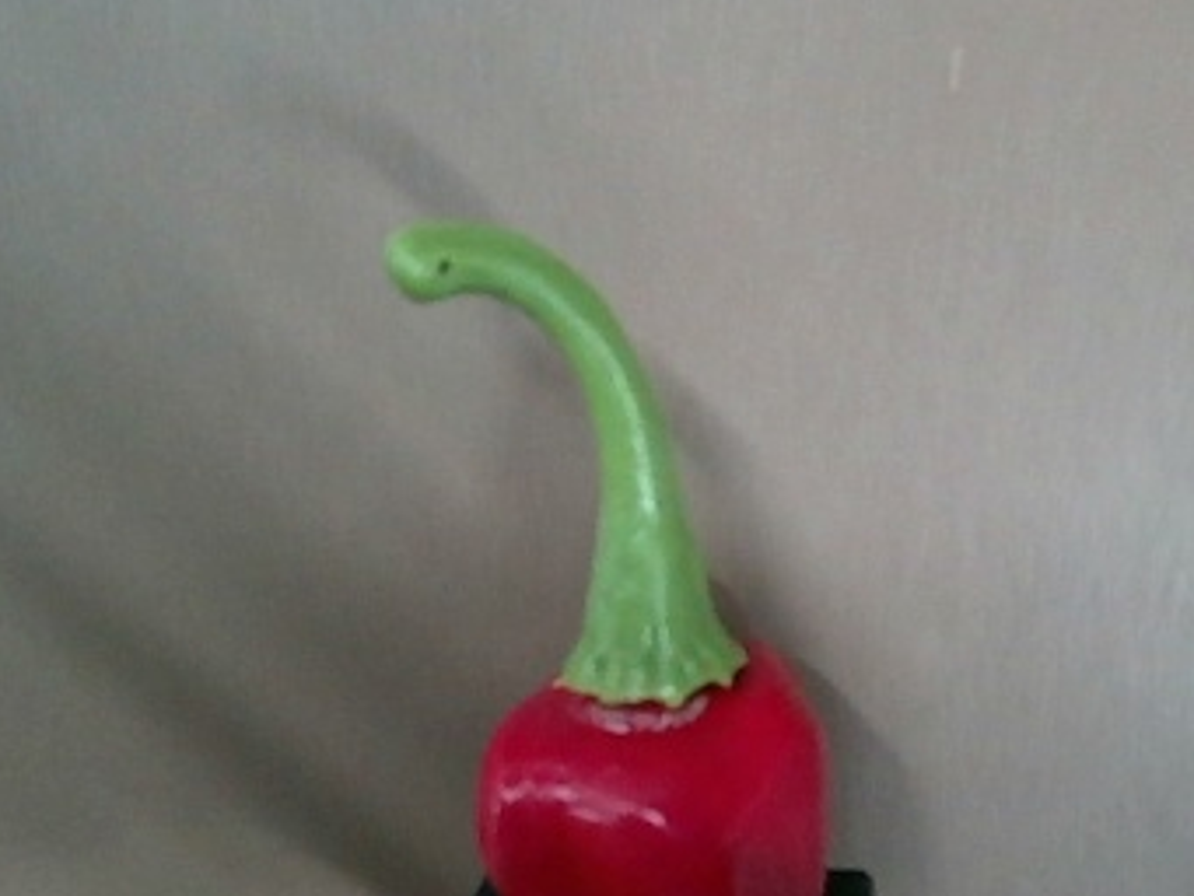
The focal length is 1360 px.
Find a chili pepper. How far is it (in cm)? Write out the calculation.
Position in the image: (653, 796)
Edges: (481, 776), (819, 749)
Size in pixels = sqrt((819 - 481)**2 + (776 - 749)**2) = 339 px
Real size ~ 3.3 cm
Distance from the camera = focal length * real size / size in pixels = 1360 * 3.3 / 339 = 13.2 cm
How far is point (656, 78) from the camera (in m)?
0.14
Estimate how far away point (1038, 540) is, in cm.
15.4
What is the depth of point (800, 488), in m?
0.15
